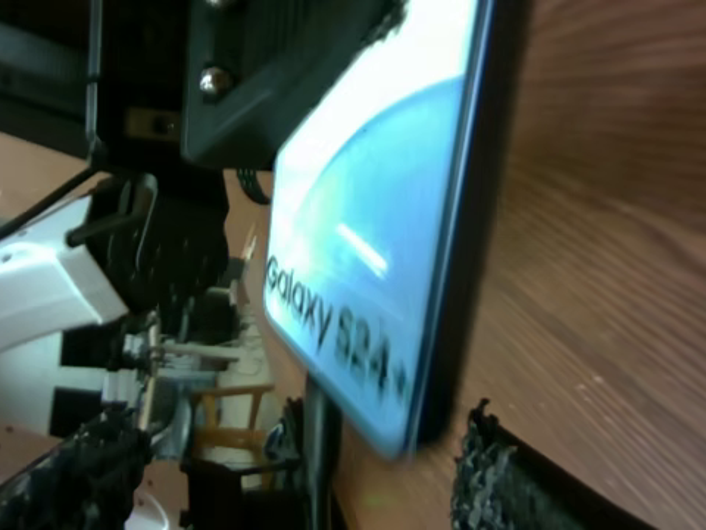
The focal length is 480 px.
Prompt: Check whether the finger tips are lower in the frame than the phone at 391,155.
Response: yes

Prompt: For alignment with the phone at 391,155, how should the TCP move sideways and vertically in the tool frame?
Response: right 14 mm; up 55 mm

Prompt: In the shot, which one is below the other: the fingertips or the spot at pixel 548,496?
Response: the spot at pixel 548,496

